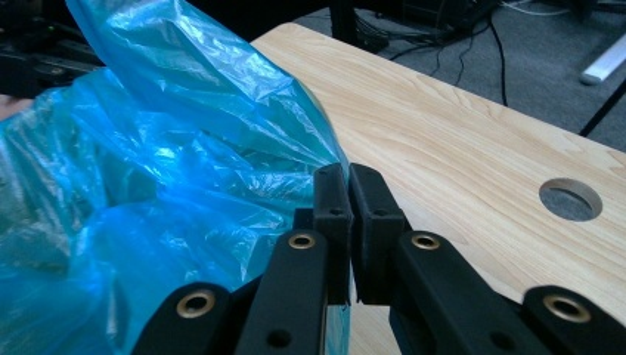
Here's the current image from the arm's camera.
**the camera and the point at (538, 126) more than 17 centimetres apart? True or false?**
True.

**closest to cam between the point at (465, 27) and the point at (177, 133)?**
The point at (177, 133).

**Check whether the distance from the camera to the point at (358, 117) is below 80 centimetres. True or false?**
True.

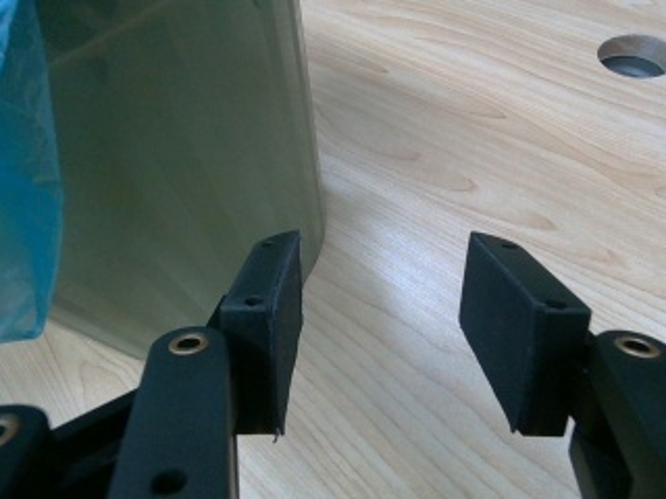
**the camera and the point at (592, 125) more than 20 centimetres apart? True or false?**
True.

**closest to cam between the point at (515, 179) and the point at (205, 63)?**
The point at (205, 63).

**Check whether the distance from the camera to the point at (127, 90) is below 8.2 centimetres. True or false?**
False.

